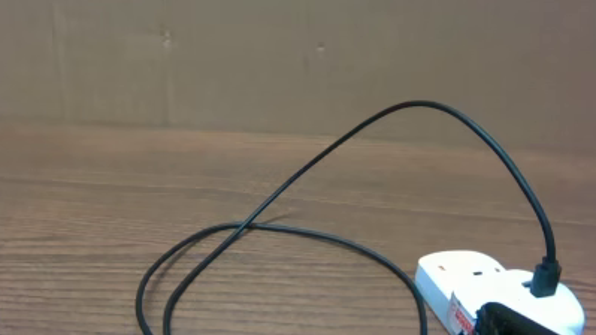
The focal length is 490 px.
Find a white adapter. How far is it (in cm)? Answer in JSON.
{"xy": [454, 290], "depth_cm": 30.3}
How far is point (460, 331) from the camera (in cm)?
31.3
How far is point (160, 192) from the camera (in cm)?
50.2
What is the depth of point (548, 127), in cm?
58.9
